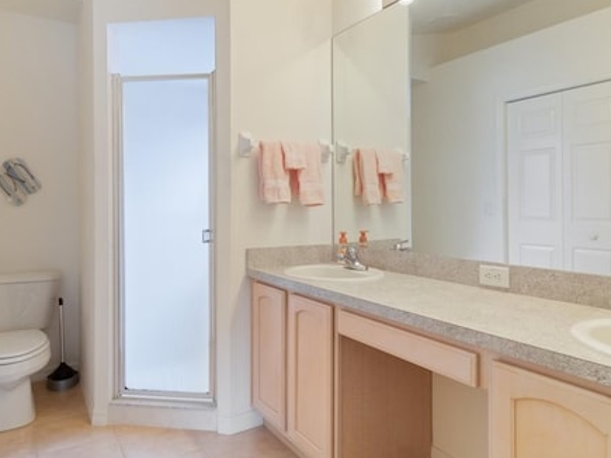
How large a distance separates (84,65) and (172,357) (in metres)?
1.82

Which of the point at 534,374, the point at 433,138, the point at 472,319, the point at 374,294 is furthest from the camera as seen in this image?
the point at 433,138

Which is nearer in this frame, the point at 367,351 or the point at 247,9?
the point at 367,351

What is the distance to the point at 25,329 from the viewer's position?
2.47 m

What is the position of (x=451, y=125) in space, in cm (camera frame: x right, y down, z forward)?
(65, -47, 189)

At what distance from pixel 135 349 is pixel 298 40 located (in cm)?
201

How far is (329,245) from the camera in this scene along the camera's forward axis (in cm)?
242

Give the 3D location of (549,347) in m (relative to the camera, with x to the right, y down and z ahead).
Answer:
(0.56, 0.27, 0.98)

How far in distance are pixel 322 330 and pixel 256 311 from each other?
1.80 feet

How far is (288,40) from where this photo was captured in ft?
7.43

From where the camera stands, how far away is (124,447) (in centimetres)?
199

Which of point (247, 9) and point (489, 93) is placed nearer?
point (489, 93)

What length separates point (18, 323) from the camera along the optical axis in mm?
2471

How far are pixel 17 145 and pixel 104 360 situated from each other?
5.21 ft

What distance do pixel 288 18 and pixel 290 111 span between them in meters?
0.51

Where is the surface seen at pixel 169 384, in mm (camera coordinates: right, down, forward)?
(-793, 898, 2357)

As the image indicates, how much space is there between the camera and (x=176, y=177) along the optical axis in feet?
7.94

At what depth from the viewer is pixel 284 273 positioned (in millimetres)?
2031

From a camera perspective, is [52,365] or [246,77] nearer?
[246,77]

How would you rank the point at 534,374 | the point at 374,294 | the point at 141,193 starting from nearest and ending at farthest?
the point at 534,374, the point at 374,294, the point at 141,193

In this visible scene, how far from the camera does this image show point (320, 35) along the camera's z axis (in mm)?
2402

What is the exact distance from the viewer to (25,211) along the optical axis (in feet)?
8.76

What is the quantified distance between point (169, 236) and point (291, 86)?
113 cm
